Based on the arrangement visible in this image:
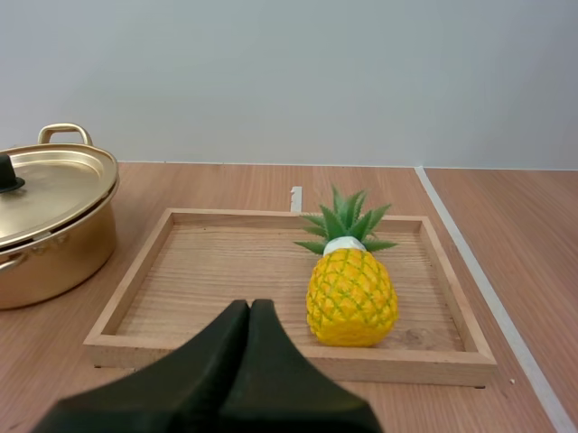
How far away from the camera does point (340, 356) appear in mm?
215

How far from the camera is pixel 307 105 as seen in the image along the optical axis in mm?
431

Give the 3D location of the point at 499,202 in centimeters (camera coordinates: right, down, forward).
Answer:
(24.2, -2.1, 40.3)

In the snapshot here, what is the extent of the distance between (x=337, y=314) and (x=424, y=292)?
110mm

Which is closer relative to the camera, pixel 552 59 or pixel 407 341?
pixel 407 341

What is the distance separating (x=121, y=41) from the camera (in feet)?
1.291

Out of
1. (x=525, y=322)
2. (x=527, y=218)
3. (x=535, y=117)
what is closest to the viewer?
(x=525, y=322)

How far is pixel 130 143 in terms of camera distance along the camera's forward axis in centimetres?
47.2

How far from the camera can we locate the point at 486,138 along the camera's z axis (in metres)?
0.447

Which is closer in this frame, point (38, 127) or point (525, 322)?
point (525, 322)

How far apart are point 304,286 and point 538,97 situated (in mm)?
370

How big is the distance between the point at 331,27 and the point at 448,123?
0.186 metres

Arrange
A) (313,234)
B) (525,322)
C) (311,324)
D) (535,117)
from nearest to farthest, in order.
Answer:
(311,324) < (525,322) < (313,234) < (535,117)

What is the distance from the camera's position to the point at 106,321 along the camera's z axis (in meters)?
0.237

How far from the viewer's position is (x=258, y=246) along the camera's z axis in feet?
1.066

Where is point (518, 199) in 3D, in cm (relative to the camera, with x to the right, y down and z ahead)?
(26.8, -2.4, 40.9)

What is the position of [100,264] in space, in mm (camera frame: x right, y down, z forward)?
(-169, 40, 309)

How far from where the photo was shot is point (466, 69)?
0.397 metres

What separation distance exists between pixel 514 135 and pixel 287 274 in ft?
1.174

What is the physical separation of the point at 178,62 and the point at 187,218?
19.4cm

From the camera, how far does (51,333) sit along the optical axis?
0.841 feet

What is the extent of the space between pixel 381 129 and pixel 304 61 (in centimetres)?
12.8
